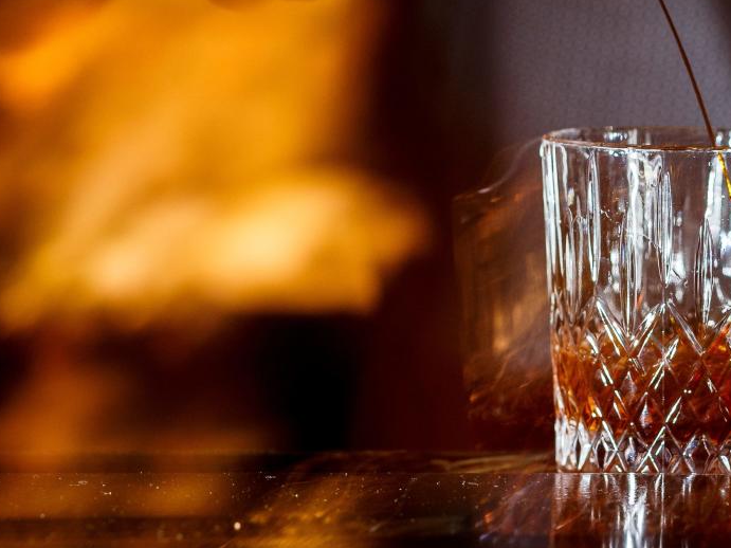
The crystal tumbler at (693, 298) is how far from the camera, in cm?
58.4 centimetres
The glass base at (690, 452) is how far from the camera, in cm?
59.4 centimetres
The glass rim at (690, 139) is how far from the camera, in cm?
67.4 centimetres
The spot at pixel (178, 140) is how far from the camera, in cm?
73.5 centimetres
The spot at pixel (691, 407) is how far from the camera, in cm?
59.3 centimetres
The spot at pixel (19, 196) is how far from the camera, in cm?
73.7 centimetres
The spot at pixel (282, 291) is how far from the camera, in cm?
73.5 centimetres
